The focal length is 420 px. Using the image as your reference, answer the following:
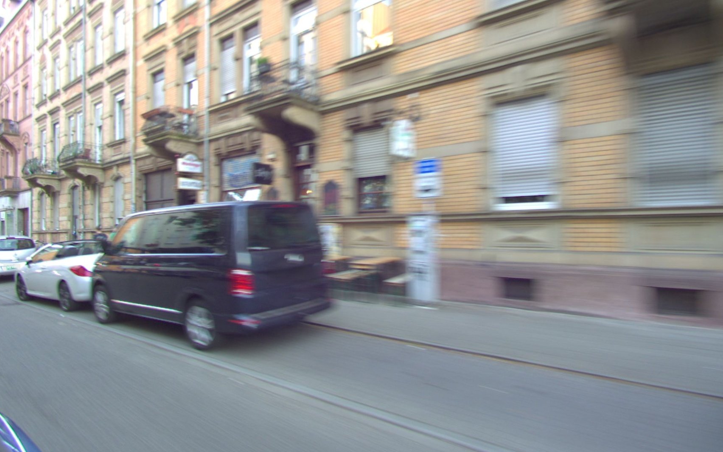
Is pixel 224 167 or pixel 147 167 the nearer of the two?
pixel 224 167

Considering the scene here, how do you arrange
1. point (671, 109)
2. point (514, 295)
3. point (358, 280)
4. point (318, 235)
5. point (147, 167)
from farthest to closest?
1. point (147, 167)
2. point (358, 280)
3. point (514, 295)
4. point (671, 109)
5. point (318, 235)

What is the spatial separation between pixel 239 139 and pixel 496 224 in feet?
26.7

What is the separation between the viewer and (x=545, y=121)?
7.62 m

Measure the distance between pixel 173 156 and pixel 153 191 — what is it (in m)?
2.61

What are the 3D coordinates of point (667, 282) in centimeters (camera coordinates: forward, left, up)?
(620, -439, -79)

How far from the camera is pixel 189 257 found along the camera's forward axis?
5.53 m

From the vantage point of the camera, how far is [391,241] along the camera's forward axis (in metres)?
9.28

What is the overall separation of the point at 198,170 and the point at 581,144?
436 inches

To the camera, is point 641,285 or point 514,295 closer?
point 641,285

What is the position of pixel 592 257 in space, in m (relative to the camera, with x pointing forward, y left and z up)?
(6.91, -3.70, -0.50)

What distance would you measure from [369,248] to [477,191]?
2.78 meters

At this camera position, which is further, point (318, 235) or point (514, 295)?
point (514, 295)

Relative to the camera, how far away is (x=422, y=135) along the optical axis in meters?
8.83

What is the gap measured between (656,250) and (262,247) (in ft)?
18.9

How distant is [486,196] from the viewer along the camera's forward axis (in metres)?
8.03

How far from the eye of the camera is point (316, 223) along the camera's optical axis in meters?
6.13

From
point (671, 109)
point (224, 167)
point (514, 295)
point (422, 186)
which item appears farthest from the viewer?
point (224, 167)

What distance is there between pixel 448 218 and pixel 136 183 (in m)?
13.7

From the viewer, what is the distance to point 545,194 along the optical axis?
24.7 feet

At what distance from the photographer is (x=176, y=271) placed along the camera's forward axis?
5489 mm

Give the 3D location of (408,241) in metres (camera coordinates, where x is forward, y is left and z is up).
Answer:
(9.05, -1.00, -0.32)

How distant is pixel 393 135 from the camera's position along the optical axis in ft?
26.9
